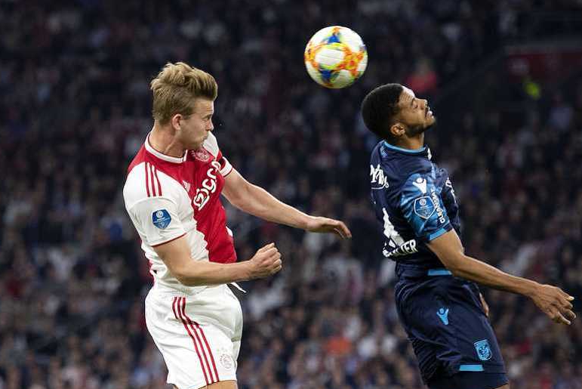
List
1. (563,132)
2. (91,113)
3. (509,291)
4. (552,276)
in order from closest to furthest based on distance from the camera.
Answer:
(509,291)
(552,276)
(563,132)
(91,113)

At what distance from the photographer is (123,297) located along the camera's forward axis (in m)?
31.0

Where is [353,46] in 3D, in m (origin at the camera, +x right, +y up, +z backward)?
(0.39, 0.92, -12.71)

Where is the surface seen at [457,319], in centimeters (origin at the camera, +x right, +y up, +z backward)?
(89, -67, -1096)

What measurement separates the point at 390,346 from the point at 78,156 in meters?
12.7

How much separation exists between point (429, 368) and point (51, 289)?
22.1 metres

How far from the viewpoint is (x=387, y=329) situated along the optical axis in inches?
1038

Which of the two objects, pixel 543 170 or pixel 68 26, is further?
pixel 68 26

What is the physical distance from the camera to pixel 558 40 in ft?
117

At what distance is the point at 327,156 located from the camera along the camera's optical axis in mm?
33250

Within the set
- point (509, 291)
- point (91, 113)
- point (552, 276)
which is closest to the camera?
point (509, 291)

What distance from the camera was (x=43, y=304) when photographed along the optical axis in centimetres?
3232

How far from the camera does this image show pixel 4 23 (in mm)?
44284

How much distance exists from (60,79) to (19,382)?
13502 mm

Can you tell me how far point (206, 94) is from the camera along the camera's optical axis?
10730mm

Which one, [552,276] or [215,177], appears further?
[552,276]

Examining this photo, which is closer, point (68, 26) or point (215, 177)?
point (215, 177)

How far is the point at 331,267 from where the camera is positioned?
28948 millimetres

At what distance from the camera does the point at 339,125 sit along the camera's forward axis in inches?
1356

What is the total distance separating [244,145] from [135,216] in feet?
78.9

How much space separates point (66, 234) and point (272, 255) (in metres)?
24.8

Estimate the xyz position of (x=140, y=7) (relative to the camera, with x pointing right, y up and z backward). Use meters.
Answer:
(-3.18, 3.93, -43.31)

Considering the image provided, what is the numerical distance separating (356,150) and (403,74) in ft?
10.5
